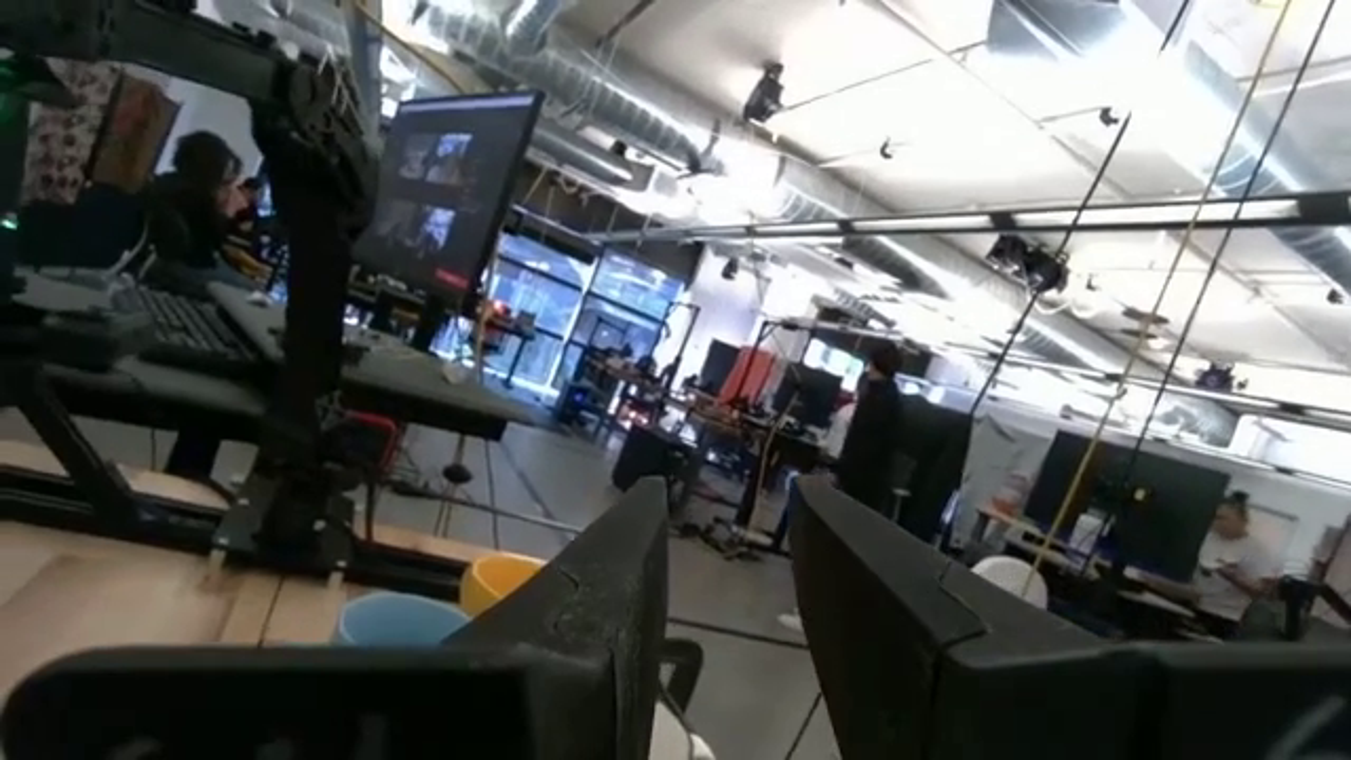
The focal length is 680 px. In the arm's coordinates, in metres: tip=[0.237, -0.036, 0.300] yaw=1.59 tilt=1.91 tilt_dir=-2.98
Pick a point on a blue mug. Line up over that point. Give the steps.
Blue mug: at (387, 619)
Where the gripper would land: below the image
Offset right in the image ≈ -0.122 m
Offset up in the image ≈ 0.296 m
Image right, in the arm's axes = (cos(yaw), sin(yaw)) = (cos(1.59), sin(1.59)) = (-0.019, 1.000)
Image up, in the arm's axes = (-sin(yaw), cos(yaw)) = (-1.000, -0.019)
Move = offset right × image right + offset up × image up = -0.122 × (-0.019, 1.000) + 0.296 × (-1.000, -0.019) = (-0.294, -0.128) m
Target = tip + move = (0.237, -0.036) + (-0.294, -0.128) = (-0.057, -0.164) m
Length of the move = √((-0.294)² + (-0.128)²) = 0.321 m
Already lined up (within 0.02 m)? 0.321 ≥ 0.02, so no
